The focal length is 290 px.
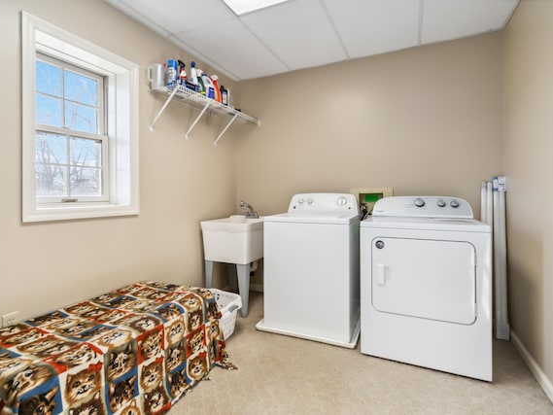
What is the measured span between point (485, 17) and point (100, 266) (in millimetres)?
3197

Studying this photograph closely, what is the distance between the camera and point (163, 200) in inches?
92.9

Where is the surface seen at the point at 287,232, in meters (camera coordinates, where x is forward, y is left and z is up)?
(2.21, -0.08, -0.19)

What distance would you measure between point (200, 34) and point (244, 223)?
1.57 metres

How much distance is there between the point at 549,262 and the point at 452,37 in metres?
1.89

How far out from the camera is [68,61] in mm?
1873

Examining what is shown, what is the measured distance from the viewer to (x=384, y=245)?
1.86m

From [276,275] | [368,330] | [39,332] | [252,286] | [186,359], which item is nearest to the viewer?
[39,332]

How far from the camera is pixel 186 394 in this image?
61.0 inches

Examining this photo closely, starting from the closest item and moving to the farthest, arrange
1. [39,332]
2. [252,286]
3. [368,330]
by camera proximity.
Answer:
1. [39,332]
2. [368,330]
3. [252,286]

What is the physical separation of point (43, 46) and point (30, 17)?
197 millimetres

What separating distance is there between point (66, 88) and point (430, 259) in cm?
254

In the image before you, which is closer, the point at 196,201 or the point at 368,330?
the point at 368,330

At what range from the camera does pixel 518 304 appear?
1.98 m

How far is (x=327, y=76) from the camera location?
2.88m

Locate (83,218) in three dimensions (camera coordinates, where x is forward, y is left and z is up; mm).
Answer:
(1790, 1187, -66)

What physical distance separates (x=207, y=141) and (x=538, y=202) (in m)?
2.58

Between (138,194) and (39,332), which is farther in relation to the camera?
(138,194)

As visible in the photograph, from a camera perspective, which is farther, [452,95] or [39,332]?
[452,95]

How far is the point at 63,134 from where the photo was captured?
185 centimetres

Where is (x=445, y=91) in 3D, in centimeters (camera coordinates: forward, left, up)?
(245, -144, 99)

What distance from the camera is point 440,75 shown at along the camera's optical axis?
2464 mm

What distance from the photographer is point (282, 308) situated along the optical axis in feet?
7.37
